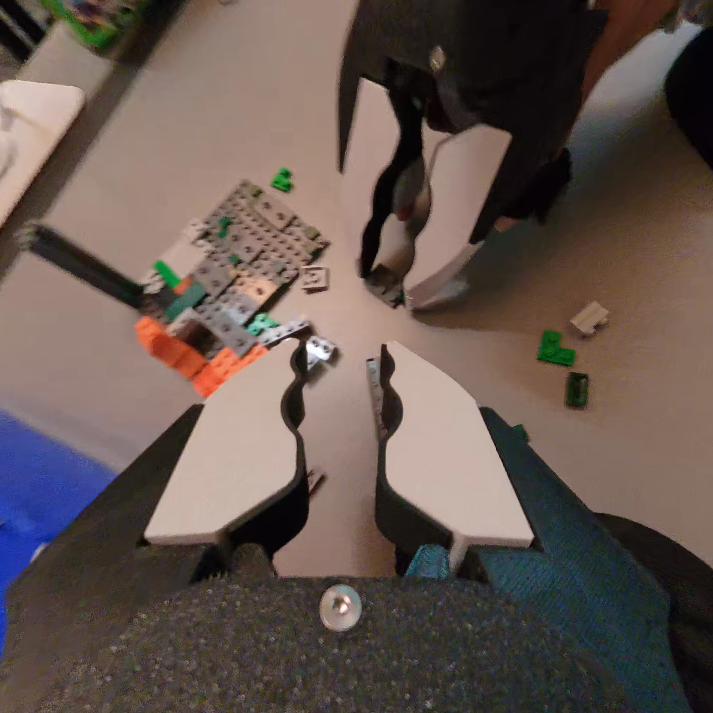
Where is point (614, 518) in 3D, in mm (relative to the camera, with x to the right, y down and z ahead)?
(109, 69, 147)

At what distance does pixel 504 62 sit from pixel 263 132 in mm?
224

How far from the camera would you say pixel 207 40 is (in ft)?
1.113

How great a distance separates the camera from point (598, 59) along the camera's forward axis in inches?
5.37

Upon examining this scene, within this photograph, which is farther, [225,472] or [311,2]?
[311,2]

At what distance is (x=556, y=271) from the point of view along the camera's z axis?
0.643ft

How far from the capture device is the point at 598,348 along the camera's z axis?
0.179 metres

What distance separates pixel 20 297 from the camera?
0.290 metres

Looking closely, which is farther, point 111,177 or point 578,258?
point 111,177

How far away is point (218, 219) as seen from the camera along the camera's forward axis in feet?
0.853

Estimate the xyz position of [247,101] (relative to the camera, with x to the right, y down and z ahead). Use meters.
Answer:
(-0.093, -0.215, 0.299)

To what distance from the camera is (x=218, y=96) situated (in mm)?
310

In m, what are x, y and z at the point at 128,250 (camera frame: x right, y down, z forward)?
(-0.185, -0.084, 0.278)

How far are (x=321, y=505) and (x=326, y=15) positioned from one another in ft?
1.287

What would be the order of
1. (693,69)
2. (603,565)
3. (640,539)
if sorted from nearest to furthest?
(603,565), (640,539), (693,69)

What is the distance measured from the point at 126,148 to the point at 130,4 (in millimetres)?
185

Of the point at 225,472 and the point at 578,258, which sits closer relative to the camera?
the point at 225,472

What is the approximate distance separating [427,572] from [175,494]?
0.162 feet

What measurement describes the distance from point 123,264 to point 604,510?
13.82 inches

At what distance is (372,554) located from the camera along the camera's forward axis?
0.562 ft

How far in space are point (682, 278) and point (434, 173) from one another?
0.139 meters

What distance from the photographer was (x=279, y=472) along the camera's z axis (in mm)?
72

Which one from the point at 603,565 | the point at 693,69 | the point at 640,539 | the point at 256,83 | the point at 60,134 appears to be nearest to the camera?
the point at 603,565
